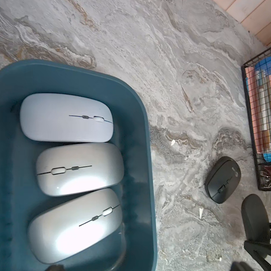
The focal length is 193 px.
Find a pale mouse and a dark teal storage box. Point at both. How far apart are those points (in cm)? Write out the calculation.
Pale mouse: pixel (66, 119), depth ≈ 23.7 cm
Dark teal storage box: pixel (145, 127), depth ≈ 24.5 cm
Gap across the image ≈ 9.8 cm
Depth gap = 24.5 - 23.7 = 0.8 cm
Total distance = √(gap across the image² + depth gap²) = √(9.8² + 0.8²) = 9.8 cm
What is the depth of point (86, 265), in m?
0.249
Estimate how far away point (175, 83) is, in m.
0.370
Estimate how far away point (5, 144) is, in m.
0.209
